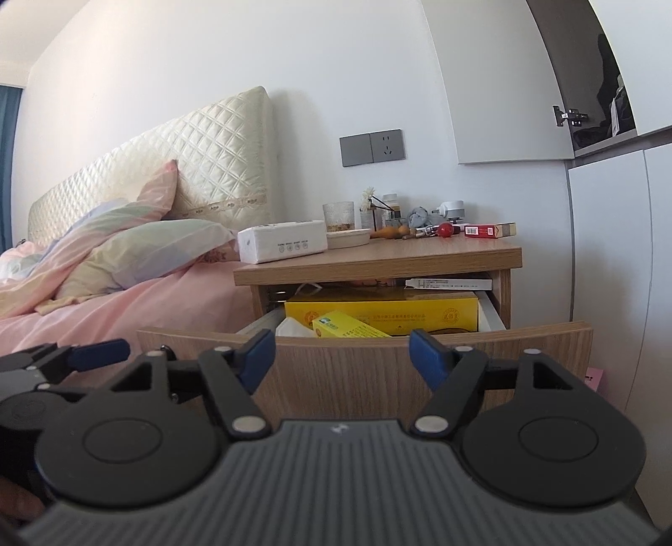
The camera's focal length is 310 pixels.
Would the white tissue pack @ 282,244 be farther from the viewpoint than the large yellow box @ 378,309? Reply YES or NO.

YES

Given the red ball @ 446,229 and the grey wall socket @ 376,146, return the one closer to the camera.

The red ball

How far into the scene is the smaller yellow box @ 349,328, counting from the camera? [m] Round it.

Approx. 0.34m

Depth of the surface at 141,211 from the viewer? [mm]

Approx. 654mm

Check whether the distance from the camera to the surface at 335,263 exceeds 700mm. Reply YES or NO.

NO

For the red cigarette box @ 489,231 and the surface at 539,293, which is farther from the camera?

The surface at 539,293

